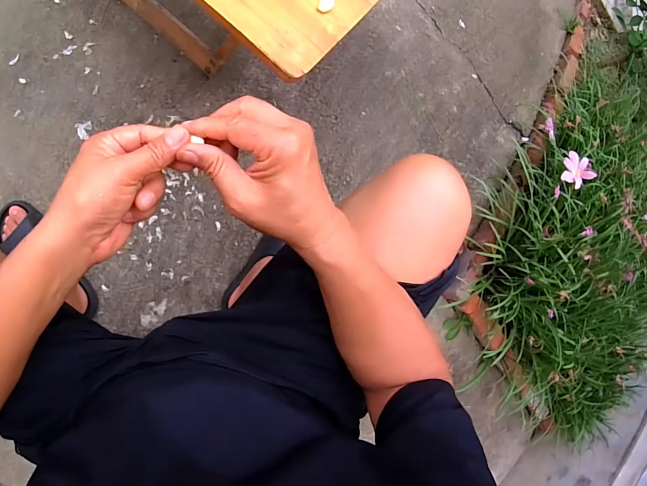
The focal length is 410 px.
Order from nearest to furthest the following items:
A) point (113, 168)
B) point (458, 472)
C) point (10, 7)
1. point (113, 168)
2. point (458, 472)
3. point (10, 7)

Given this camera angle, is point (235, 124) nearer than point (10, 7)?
Yes

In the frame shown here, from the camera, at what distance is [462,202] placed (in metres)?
0.46

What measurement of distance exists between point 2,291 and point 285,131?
25.3 cm

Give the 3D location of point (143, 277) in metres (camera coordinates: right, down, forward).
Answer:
(-0.347, 0.073, 0.739)

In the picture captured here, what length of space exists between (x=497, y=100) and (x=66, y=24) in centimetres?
115.1

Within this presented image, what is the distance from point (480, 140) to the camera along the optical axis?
3.464 ft

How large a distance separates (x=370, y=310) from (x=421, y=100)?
30.14 inches

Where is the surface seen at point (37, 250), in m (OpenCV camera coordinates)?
(-0.208, 0.010, 0.246)

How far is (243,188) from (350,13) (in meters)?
0.19

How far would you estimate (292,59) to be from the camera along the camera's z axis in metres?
0.31

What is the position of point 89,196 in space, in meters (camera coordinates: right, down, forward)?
(-0.170, -0.032, 0.260)

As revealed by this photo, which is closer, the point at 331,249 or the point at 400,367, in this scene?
the point at 331,249

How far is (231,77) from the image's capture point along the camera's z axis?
0.79 meters

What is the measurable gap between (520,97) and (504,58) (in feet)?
0.42

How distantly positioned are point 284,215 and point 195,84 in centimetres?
58.6

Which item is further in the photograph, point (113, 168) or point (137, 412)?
point (137, 412)

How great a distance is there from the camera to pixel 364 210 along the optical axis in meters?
0.45

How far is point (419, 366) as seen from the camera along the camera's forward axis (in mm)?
390

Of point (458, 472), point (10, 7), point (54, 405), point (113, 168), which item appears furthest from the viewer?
point (10, 7)

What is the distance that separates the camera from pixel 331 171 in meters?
0.89

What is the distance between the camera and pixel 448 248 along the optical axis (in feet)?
1.50

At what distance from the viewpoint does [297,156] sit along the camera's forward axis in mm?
296
